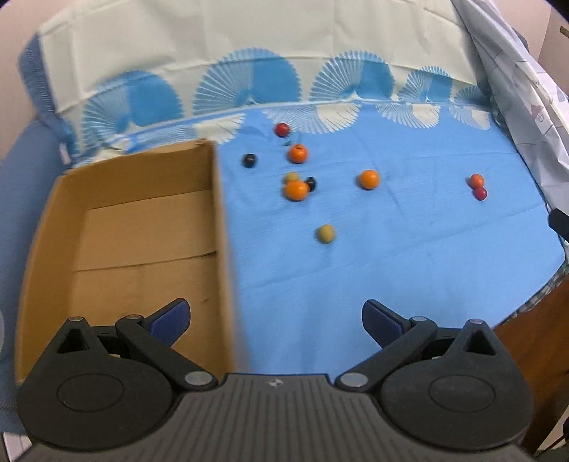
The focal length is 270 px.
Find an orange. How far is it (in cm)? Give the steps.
Location: (297, 189)
Edges: (284, 190), (309, 190)
Apparent size = 309 − 284 = 25 px
Actual size ≈ 4.4 cm
Distance = focal length × actual size / apparent size = 270 × 4.4 / 25 = 47.5 cm
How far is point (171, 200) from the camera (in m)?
0.43
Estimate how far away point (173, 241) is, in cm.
39.0
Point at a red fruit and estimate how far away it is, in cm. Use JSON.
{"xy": [480, 193], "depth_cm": 47.0}
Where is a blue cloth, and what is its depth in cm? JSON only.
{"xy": [418, 246], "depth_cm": 41.8}
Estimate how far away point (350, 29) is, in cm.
50.5
